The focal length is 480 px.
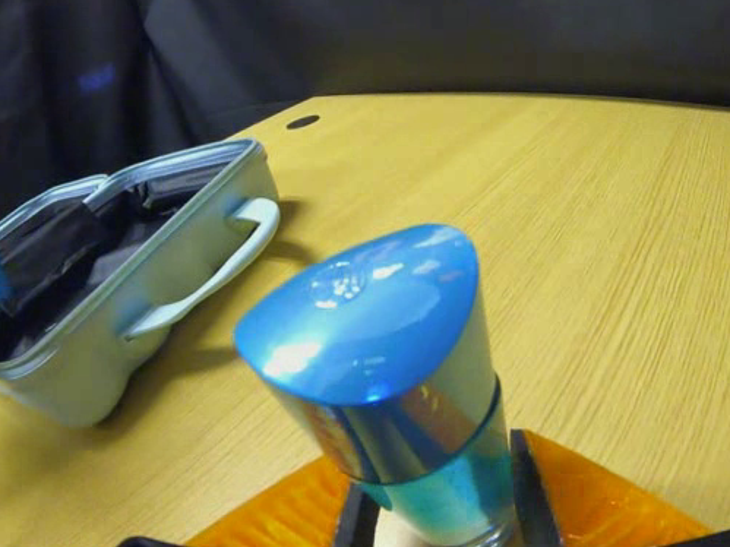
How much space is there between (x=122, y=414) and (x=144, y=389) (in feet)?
0.083

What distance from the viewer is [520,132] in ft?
1.461

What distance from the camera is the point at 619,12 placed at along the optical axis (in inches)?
15.24

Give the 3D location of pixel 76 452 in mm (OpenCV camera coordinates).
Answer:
(-192, 132, 241)

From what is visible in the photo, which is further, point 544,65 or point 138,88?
point 138,88

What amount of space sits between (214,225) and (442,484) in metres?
0.291

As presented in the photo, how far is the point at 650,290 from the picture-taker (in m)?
0.225

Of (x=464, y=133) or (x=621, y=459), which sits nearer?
(x=621, y=459)

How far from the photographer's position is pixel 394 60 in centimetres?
63.5

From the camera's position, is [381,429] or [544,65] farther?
[544,65]

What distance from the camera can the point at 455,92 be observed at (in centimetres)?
61.8

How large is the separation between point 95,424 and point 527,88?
2.014 feet

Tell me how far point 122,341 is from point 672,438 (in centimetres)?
29.2

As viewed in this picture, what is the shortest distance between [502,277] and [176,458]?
0.225 metres

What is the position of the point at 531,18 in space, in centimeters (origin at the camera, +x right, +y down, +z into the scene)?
(19.0, -34.9, 46.1)

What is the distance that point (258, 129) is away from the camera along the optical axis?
0.749 m

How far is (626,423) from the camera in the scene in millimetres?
168

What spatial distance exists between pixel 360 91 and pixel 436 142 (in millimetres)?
309

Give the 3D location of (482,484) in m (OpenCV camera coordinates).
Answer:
(0.025, 0.057, 0.098)

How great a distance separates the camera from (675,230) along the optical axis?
0.838 feet

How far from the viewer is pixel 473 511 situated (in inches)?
4.12

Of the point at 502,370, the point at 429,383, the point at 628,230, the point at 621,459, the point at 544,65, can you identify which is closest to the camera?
the point at 429,383

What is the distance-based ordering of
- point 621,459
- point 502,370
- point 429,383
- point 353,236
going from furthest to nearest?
point 353,236 > point 502,370 > point 621,459 > point 429,383
